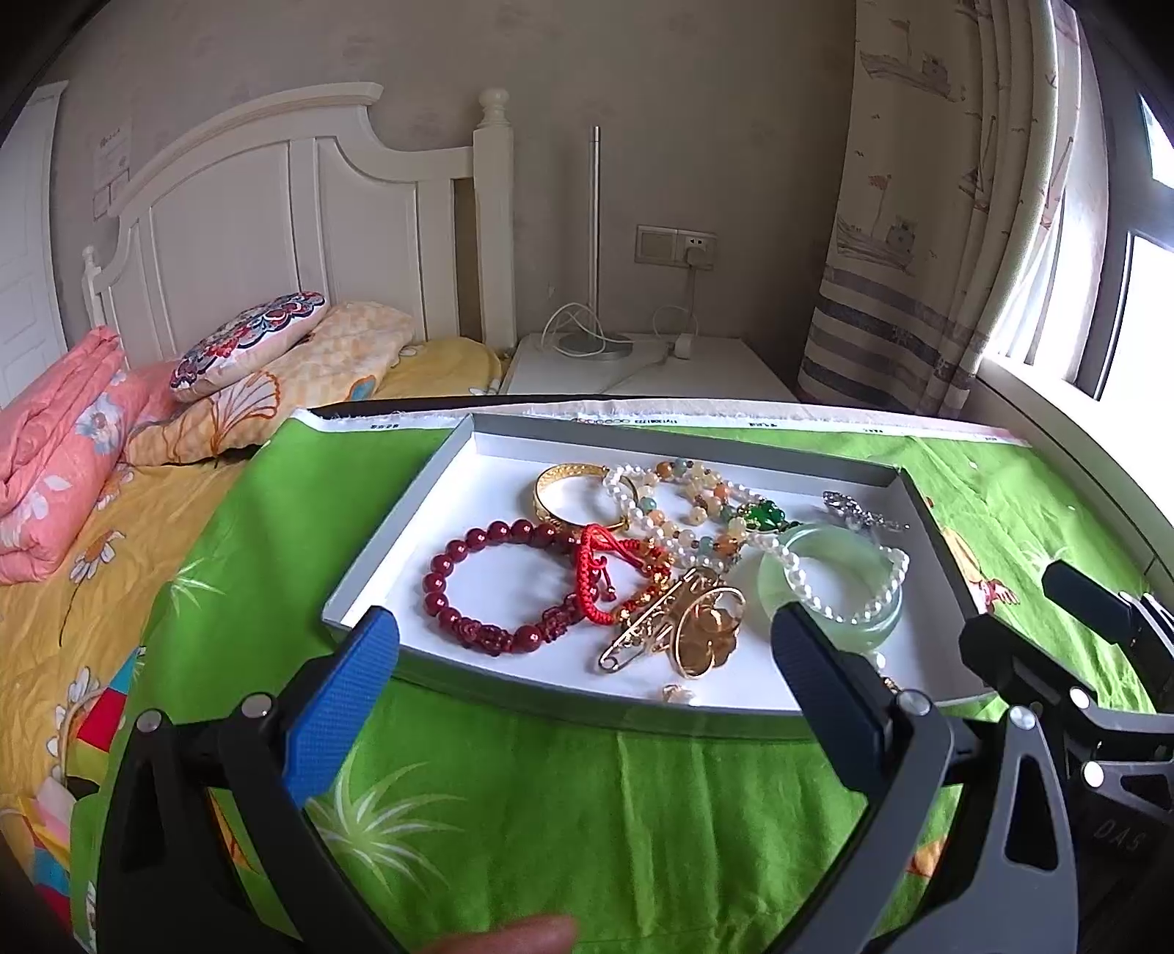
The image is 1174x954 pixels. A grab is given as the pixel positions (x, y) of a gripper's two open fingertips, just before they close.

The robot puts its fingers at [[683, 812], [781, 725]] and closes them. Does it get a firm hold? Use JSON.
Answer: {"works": false, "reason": "slips"}

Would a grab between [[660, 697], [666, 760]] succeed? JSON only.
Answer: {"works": true}

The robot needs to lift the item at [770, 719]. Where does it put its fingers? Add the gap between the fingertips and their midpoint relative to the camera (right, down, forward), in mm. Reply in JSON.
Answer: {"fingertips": [[588, 747], [599, 688]], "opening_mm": 25, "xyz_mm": [4, 87, 152]}

